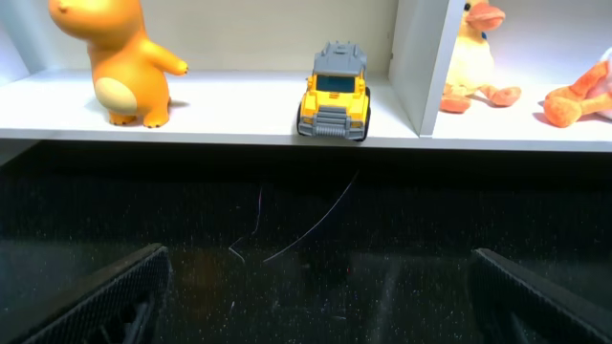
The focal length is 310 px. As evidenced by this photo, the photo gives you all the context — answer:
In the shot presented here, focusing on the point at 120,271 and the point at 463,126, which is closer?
the point at 120,271

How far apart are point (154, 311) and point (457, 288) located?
253 millimetres

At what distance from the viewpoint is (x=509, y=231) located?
1.044 feet

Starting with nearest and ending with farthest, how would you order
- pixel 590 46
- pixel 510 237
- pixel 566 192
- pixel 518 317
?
pixel 518 317, pixel 510 237, pixel 566 192, pixel 590 46

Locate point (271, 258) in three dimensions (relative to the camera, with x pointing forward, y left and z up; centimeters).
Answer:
(29.0, 2.6, -8.0)

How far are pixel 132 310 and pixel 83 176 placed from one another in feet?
1.307

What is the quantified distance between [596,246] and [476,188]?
0.118 m

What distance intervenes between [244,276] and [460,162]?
1.071ft

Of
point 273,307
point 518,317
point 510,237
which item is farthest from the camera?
point 510,237

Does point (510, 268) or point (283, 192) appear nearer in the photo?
point (510, 268)

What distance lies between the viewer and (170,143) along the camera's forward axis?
46.6 centimetres

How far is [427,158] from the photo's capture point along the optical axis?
1.427 feet

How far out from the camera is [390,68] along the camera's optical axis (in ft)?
1.352

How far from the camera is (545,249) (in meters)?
0.297

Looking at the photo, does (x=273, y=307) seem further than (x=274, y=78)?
No

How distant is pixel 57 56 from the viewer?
1.559 feet

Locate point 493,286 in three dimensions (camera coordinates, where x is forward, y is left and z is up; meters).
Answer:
(0.084, -0.053, -0.031)

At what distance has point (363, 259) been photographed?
0.289 metres

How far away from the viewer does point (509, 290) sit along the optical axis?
77 mm

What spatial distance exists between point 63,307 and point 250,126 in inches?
10.16

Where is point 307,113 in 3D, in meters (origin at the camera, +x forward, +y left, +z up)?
(0.260, -0.007, 0.050)

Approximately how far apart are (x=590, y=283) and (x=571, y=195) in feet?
0.465

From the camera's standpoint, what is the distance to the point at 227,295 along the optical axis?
258 mm
